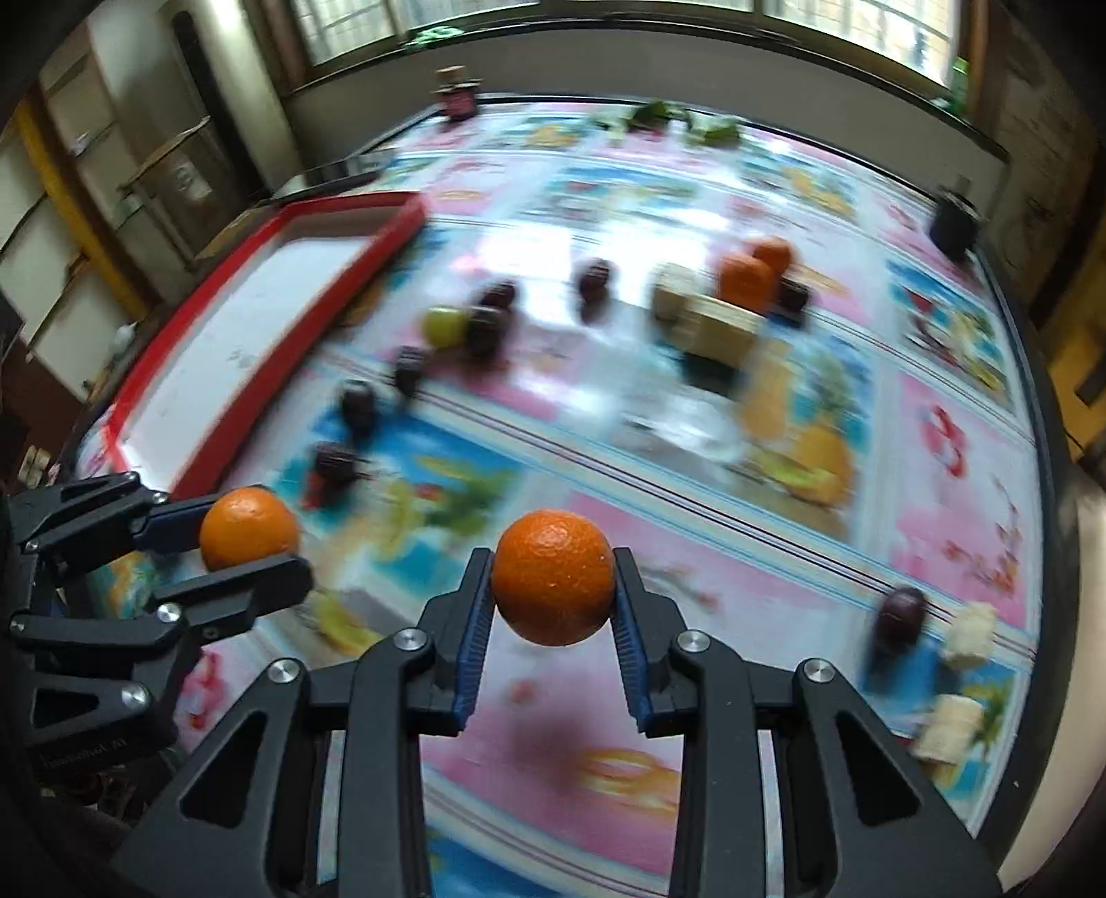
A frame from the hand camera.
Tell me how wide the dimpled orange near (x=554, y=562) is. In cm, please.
It's about 3.1 centimetres across.
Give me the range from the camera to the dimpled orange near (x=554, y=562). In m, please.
0.099 metres.
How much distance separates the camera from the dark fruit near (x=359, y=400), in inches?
Somewhere near 7.6 inches.
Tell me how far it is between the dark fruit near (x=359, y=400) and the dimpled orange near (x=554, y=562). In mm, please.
Roughly 142 millimetres in a straight line.
